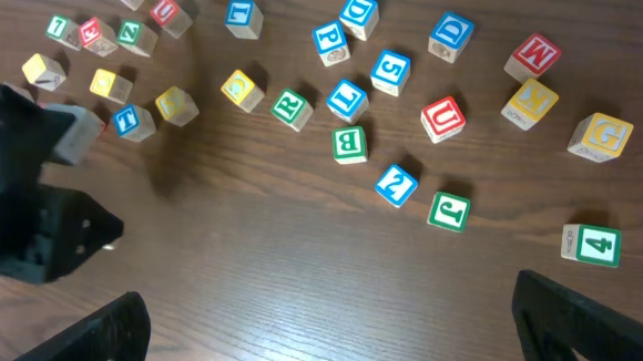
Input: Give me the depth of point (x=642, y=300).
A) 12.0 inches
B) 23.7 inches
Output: A
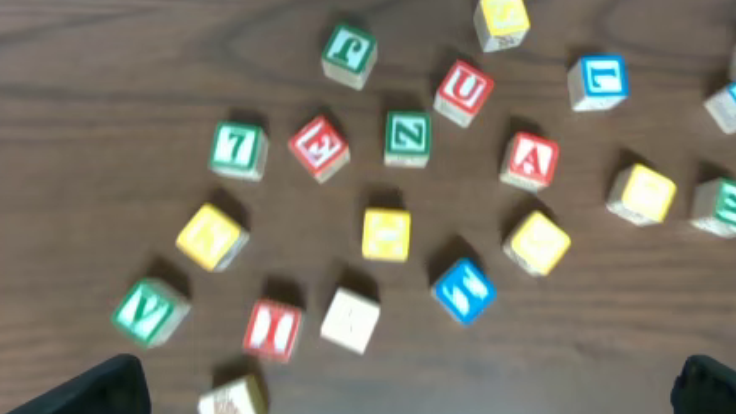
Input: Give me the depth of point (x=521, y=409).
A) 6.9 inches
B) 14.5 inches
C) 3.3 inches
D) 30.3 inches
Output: B
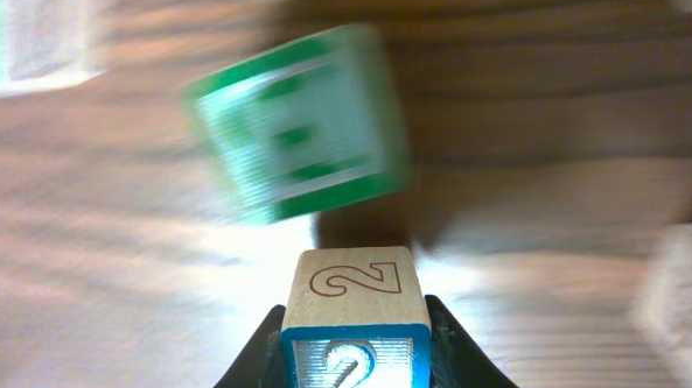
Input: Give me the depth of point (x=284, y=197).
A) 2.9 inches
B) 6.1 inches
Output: A
